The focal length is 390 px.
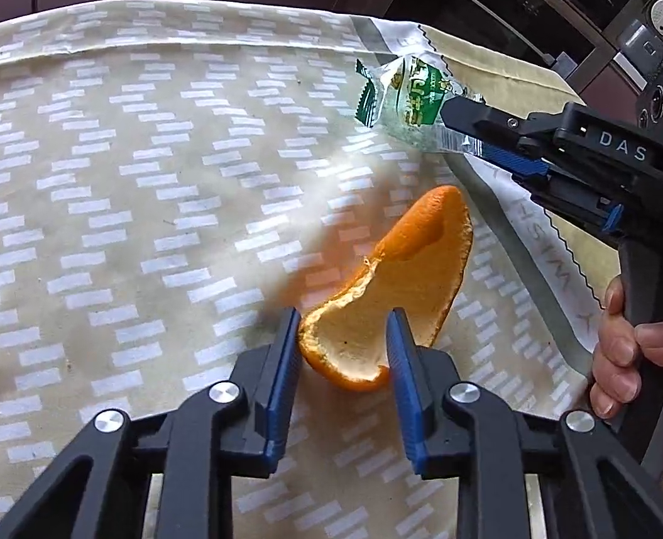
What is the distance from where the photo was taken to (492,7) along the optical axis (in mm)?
1139

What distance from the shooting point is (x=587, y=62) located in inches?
42.10

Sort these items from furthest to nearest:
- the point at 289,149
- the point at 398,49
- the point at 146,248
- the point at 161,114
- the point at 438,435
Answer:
the point at 398,49, the point at 289,149, the point at 161,114, the point at 146,248, the point at 438,435

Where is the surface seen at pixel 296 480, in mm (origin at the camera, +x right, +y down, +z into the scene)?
(-11, 67, 109)

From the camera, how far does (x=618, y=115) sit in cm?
111.6

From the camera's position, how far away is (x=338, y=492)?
112 mm

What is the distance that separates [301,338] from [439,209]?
0.067 metres

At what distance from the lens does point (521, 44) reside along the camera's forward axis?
3.873 ft

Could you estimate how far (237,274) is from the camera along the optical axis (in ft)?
0.429

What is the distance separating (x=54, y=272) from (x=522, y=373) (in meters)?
0.198

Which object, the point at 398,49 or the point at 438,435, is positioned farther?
the point at 398,49

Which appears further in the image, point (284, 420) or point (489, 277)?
point (489, 277)

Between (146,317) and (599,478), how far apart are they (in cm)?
12.5

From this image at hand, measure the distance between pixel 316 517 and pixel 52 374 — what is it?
91mm

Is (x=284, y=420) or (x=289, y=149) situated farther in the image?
(x=289, y=149)

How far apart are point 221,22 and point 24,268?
17.1 cm

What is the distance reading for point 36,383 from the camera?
87 mm

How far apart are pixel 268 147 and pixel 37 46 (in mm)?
135

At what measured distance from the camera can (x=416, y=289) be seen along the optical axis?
130 millimetres

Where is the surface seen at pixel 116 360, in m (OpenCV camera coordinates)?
(-0.065, 0.029, 0.103)

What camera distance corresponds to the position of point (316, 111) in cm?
18.7

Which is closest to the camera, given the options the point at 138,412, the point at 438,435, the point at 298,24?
the point at 438,435

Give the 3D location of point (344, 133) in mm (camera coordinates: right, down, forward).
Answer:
(6, -69, 188)
